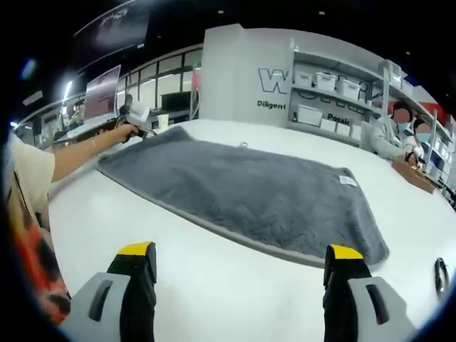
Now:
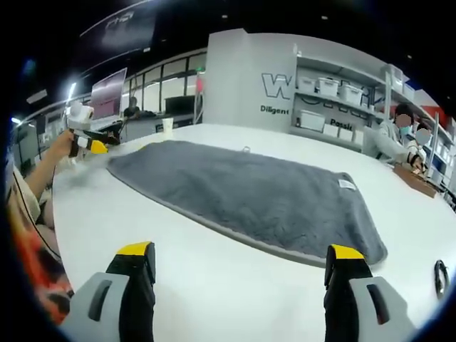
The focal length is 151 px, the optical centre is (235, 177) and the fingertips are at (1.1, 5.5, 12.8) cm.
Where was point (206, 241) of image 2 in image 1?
[201, 241]
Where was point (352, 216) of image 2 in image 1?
[353, 215]
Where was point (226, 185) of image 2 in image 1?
[222, 183]
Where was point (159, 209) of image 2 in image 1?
[153, 208]
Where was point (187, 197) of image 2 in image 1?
[181, 195]
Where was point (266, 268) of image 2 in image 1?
[262, 270]
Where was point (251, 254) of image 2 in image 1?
[247, 254]
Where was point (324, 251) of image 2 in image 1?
[323, 250]
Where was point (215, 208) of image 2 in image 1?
[210, 207]
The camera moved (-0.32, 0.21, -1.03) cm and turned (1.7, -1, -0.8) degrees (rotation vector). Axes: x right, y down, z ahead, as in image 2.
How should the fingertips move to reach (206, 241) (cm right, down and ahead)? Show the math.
Match in image 1: (201, 241)
Lens distortion: small
Corrected for the turn = (201, 241) rotated by (-1.7, 1, 0.8) degrees = (202, 246)
Shift in y = 246 - 241 = 5 px, too small to triangulate
Depth ~ 17.5 cm
Right of the camera ~ -3.7 cm
Down from the camera ~ 8.1 cm
From the fingertips = (right, down, depth) - fingertips = (-3.7, 8.1, 17.5) - (1.1, 5.5, 12.8) = (-4.8, 2.6, 4.7) cm
Between the fingers? no
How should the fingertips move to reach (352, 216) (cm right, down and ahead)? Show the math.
Match in image 1: (353, 215)
Lens distortion: too large to triangulate
Depth ~ 20.0 cm
Right of the camera ~ 20.4 cm
Down from the camera ~ 6.9 cm
From the fingertips = (right, down, depth) - fingertips = (20.4, 6.9, 20.0) - (1.1, 5.5, 12.8) = (19.3, 1.4, 7.2) cm
Between the fingers? no
